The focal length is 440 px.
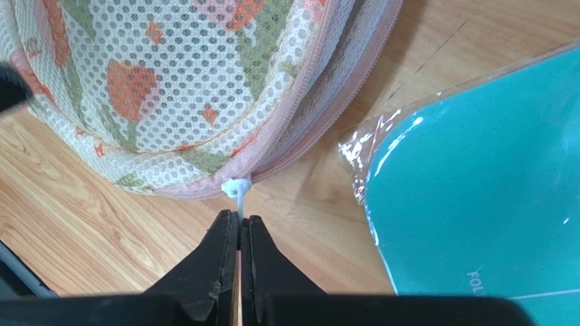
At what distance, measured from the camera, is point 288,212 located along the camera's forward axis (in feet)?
0.574

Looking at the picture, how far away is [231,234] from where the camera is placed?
0.119 metres

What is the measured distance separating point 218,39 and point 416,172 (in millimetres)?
78

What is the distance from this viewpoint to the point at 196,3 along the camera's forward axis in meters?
0.133

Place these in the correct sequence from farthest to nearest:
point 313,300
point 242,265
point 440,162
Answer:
point 440,162 → point 242,265 → point 313,300

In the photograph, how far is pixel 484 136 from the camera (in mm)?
139

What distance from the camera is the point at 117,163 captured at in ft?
0.520

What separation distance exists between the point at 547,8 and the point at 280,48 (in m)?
0.074

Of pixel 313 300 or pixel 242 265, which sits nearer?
pixel 313 300

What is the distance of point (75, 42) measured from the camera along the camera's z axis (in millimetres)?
149

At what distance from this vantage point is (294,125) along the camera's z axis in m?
0.137

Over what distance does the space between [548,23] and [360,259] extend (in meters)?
0.095

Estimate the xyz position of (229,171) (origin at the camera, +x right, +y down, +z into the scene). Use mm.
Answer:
(-20, 3, 143)

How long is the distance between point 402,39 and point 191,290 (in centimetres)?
10.6

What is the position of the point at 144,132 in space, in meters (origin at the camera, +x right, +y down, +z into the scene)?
(-0.053, -0.011, 0.153)

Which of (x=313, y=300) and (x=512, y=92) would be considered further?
(x=512, y=92)

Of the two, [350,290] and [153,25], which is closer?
[153,25]

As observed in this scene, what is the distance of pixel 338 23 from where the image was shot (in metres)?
0.123

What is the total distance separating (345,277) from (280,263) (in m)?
0.078

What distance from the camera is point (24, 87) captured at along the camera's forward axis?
0.337 ft

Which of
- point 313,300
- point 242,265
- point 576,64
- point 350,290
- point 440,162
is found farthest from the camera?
point 350,290

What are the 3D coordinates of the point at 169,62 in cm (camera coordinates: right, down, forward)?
(-4.0, -3.4, 14.2)
